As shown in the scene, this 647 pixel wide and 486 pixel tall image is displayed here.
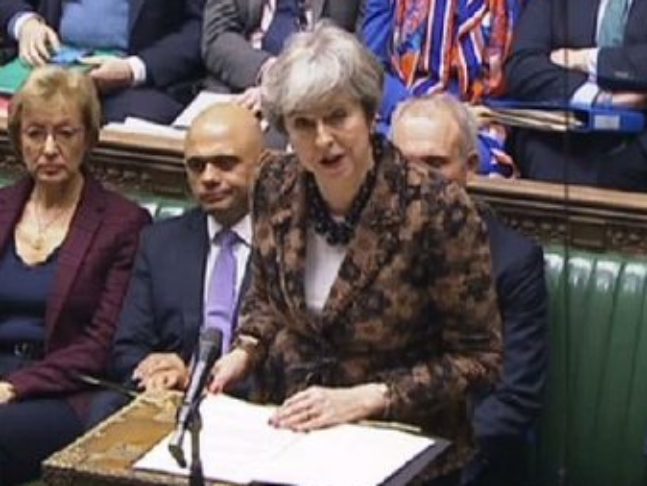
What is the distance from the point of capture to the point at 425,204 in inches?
162

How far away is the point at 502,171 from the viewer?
546 centimetres

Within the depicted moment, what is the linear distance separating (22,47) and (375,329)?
2.10 meters

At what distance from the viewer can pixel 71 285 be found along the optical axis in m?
5.08

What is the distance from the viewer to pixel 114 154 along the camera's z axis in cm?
537

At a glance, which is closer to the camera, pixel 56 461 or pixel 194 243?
pixel 56 461

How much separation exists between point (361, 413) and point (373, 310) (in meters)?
0.22

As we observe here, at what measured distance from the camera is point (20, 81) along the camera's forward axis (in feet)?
19.3

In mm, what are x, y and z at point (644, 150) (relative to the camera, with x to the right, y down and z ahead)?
(638, -184, 5451)

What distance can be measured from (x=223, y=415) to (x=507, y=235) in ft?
3.32

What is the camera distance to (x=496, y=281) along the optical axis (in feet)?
15.6

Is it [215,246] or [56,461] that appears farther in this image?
[215,246]

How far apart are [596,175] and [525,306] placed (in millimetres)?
722

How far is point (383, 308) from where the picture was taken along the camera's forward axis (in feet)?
13.5

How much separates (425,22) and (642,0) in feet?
1.50

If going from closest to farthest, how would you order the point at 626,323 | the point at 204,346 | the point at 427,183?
the point at 204,346, the point at 427,183, the point at 626,323

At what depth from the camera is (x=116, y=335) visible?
5.02 m

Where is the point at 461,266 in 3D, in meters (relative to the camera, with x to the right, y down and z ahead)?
(0.21, 0.03, 4.11)

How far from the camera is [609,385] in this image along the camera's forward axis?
16.0 feet

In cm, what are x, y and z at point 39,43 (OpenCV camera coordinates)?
(-62, -43, 599)

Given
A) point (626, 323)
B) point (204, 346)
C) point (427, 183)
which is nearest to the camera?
point (204, 346)

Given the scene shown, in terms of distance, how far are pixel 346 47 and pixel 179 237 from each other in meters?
0.95

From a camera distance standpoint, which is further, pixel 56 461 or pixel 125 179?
pixel 125 179
